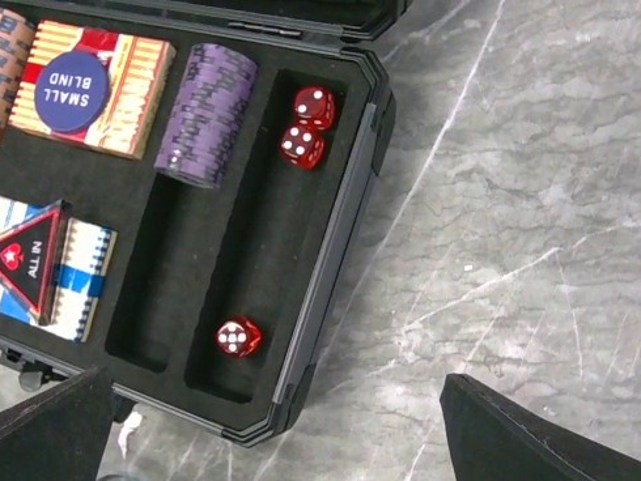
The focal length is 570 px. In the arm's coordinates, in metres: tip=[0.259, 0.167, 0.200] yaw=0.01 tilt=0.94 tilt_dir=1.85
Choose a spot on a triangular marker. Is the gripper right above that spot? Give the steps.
Triangular marker: at (18, 254)
Spot straight below the gripper: (402, 350)
Error right in the picture ≈ -0.198 m
Error up in the picture ≈ 0.055 m
Picture right, in the arm's axes = (cos(yaw), sin(yaw)) = (cos(0.01), sin(0.01)) = (1.000, 0.010)
Picture up, in the arm's axes = (-sin(yaw), cos(yaw)) = (-0.010, 1.000)
Move = error right × picture right + error up × picture up = -0.198 × (1.000, 0.010) + 0.055 × (-0.010, 1.000) = (-0.199, 0.053) m
New position = tip + move = (0.259, 0.167) + (-0.199, 0.053) = (0.060, 0.220) m
Length of the move = √((-0.199)² + 0.053²) = 0.206 m
Lined up (within 0.02 m)? 0.206 ≥ 0.02, so no
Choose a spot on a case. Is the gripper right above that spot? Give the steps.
Case: at (230, 251)
Spot straight below the gripper: (402, 350)
Error right in the picture ≈ -0.082 m
Error up in the picture ≈ 0.055 m
Picture right, in the arm's axes = (cos(yaw), sin(yaw)) = (cos(0.01), sin(0.01)) = (1.000, 0.010)
Picture up, in the arm's axes = (-sin(yaw), cos(yaw)) = (-0.010, 1.000)
Move = error right × picture right + error up × picture up = -0.082 × (1.000, 0.010) + 0.055 × (-0.010, 1.000) = (-0.083, 0.054) m
New position = tip + move = (0.259, 0.167) + (-0.083, 0.054) = (0.176, 0.221) m
Length of the move = √((-0.083)² + 0.054²) = 0.099 m
Lined up (within 0.02 m)? 0.099 ≥ 0.02, so no
